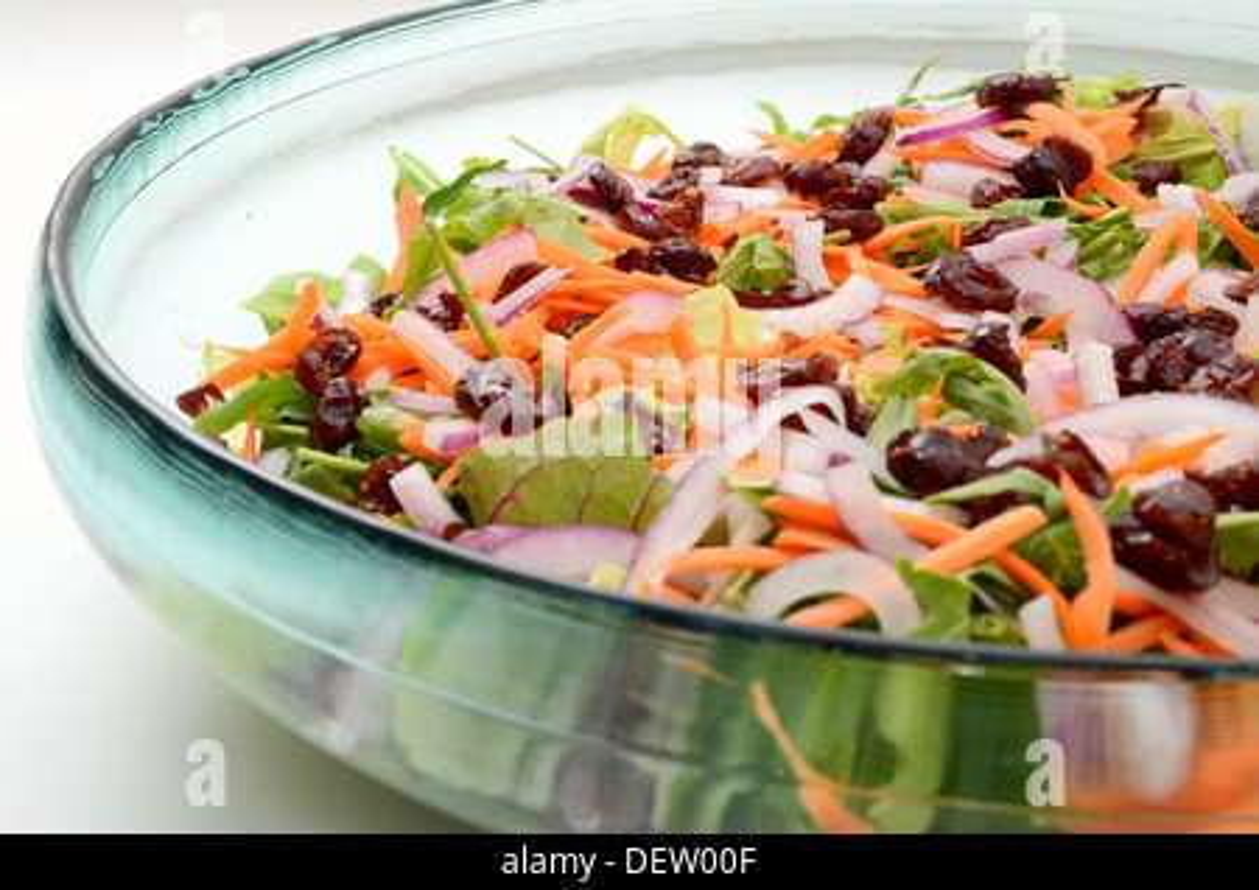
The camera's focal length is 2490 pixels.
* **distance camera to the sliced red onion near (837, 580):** 35.6 cm.
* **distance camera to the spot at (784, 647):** 31.7 cm.
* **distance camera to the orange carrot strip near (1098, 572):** 35.2 cm.
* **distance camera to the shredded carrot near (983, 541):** 35.5 cm.
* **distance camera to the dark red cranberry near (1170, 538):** 35.4 cm.
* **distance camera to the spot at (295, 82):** 53.5 cm.
